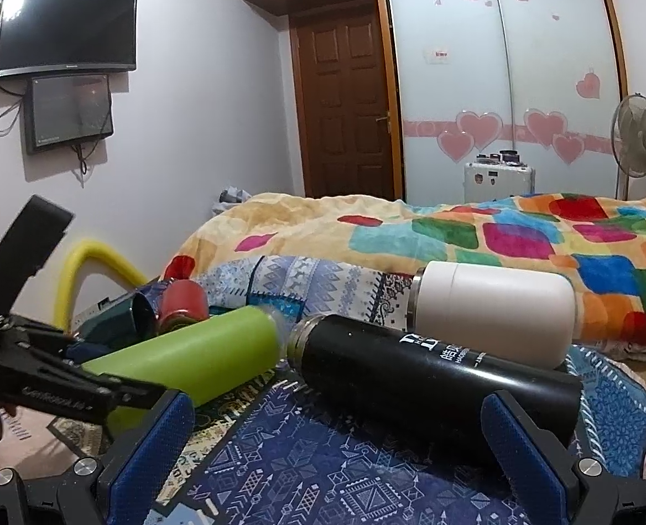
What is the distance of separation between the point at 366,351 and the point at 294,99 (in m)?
2.930

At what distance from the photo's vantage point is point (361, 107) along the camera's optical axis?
100.73 inches

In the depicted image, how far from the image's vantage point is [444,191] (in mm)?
2015

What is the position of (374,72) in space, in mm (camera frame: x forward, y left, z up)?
(2420, -388, 1535)

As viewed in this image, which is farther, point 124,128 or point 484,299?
point 124,128

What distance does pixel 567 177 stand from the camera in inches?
64.82

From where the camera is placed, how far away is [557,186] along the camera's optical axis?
1693 mm

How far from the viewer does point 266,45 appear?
7.811ft

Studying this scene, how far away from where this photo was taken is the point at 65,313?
1.036 metres

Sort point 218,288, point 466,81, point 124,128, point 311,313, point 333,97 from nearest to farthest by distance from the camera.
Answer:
point 311,313
point 218,288
point 124,128
point 466,81
point 333,97

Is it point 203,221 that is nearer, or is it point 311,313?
point 311,313

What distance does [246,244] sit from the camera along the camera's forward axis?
0.725 meters

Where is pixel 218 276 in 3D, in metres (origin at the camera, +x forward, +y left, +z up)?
(0.665, 0.209, -0.026)

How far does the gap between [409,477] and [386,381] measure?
62mm

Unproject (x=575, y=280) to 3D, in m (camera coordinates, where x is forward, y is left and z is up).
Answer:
(0.510, -0.468, -0.020)

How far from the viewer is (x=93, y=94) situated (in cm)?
103.7

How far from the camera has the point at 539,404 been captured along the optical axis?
14.0cm

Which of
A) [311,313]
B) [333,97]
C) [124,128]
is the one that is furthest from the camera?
[333,97]

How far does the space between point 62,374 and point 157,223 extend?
159.8 centimetres

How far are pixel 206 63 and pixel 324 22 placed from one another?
126.3 centimetres

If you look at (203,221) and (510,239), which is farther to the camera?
(203,221)

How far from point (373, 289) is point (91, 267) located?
1216 mm

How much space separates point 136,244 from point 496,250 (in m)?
1.452
